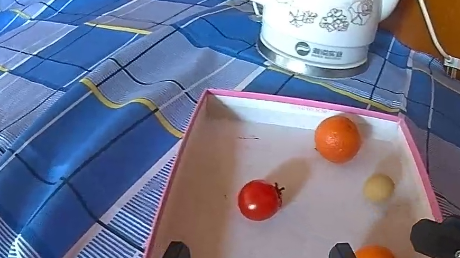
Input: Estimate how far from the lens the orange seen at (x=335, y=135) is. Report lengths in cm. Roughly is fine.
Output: 25cm.
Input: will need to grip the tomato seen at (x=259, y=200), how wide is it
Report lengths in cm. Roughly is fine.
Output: 3cm.
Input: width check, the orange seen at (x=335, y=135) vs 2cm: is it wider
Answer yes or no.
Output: Yes.
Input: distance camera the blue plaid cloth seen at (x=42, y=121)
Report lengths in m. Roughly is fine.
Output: 0.25m.
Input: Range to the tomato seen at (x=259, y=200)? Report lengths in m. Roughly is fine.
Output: 0.21m.
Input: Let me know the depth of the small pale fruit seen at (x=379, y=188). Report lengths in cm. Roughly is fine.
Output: 24cm.
